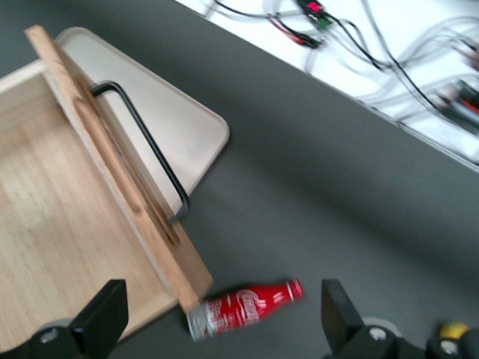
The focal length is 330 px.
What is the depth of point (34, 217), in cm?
33.3
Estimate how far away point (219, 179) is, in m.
0.606
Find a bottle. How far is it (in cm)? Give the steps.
Position in the image: (244, 307)
Edges: (188, 324), (301, 289)
Apparent span = √((301 - 188)² + (324 - 289)²) = 118 px
Actual span ≈ 19.1 cm
Distance = focal length · actual span / apparent span = 330 · 19.1 / 118 = 53.4 cm
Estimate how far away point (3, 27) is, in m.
0.650
